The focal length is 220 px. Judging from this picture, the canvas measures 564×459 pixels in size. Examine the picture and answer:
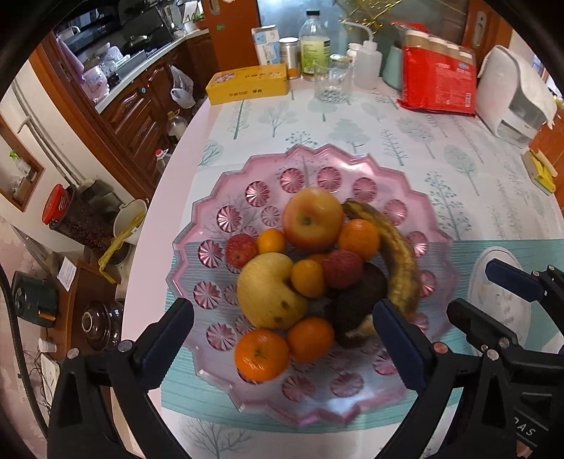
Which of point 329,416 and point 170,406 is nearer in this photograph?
point 329,416

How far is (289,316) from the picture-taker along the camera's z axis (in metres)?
0.17

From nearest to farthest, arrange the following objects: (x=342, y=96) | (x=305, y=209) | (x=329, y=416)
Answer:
(x=329, y=416) → (x=305, y=209) → (x=342, y=96)

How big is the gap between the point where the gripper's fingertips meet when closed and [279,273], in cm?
5.0

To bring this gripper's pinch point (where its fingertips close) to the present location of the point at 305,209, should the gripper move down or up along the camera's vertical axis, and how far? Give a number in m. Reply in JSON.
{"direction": "up", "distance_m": 0.063}

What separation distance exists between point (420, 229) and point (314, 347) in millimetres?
158

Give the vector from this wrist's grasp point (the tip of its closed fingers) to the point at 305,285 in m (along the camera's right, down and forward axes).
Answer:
(0.021, 0.004, 0.046)

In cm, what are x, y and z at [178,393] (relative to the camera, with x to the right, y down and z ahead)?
(-12.2, 18.5, 19.0)

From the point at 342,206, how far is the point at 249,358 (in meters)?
0.17

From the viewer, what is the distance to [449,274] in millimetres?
158

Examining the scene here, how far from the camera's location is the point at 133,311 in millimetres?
237

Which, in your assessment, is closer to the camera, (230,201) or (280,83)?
(230,201)

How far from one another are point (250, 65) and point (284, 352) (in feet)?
2.15

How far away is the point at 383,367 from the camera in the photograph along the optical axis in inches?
5.96

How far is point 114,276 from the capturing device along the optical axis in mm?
995

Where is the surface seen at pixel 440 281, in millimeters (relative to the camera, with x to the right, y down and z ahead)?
(153, 40, 164)

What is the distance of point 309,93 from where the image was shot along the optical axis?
40.0cm

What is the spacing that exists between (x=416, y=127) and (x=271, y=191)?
1.155 ft

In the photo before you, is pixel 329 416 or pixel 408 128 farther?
pixel 408 128

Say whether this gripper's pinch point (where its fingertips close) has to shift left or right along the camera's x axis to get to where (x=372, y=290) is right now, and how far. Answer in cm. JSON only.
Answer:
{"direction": "right", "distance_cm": 7.8}

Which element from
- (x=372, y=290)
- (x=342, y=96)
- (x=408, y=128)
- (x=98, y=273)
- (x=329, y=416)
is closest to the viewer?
(x=329, y=416)

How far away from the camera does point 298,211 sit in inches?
8.06

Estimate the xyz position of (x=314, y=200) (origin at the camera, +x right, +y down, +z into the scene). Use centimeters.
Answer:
(3.1, -3.6, 19.7)

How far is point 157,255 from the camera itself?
0.881ft

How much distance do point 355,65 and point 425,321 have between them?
535 millimetres

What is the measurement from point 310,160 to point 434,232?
157mm

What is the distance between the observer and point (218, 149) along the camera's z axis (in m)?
0.34
